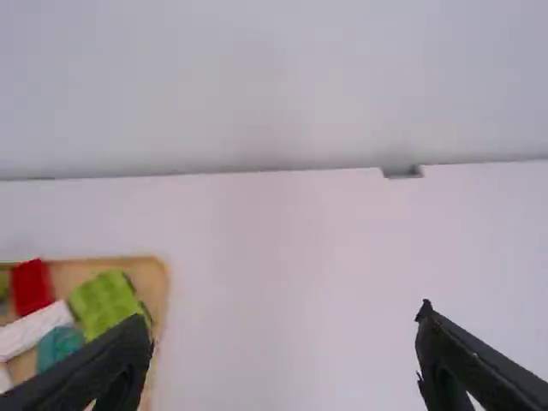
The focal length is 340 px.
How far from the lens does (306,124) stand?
0.52 meters

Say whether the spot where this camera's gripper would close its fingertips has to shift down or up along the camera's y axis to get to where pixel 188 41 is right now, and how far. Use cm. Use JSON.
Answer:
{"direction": "up", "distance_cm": 24.6}

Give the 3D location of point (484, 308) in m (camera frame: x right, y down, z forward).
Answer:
(0.232, 0.114, 0.379)

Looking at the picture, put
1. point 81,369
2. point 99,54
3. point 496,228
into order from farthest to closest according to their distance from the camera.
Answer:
point 496,228 > point 99,54 > point 81,369

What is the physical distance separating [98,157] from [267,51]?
31.5 centimetres

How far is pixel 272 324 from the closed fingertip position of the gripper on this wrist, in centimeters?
28.4

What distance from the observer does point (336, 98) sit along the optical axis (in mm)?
490

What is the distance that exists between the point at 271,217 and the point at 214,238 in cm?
8.4

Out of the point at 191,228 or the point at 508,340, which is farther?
the point at 191,228

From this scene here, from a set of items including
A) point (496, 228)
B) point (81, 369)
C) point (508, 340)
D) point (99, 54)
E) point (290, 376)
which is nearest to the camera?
point (81, 369)

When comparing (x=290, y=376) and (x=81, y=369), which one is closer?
(x=81, y=369)

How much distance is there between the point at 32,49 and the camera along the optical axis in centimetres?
41.2

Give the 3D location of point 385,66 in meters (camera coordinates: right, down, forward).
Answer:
(0.144, -0.197, 0.460)

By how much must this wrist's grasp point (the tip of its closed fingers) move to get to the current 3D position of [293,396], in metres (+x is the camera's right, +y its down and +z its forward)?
(0.011, 0.143, 0.220)

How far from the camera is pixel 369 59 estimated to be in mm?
452

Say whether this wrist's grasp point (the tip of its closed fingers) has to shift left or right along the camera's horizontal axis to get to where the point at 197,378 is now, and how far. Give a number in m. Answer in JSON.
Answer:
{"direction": "left", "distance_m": 0.082}

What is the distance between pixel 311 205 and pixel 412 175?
0.18 metres

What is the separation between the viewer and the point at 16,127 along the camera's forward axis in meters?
0.48

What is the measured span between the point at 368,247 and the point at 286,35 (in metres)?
0.29

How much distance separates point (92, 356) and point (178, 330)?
313 mm

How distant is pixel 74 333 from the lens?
0.33 metres

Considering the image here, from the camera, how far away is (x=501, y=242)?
448mm

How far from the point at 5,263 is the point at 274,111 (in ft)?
1.29

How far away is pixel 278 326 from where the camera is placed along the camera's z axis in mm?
362

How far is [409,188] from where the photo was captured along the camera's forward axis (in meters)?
0.52

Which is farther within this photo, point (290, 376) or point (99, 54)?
point (99, 54)

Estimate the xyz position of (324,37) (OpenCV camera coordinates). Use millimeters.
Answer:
(56, -221, 428)
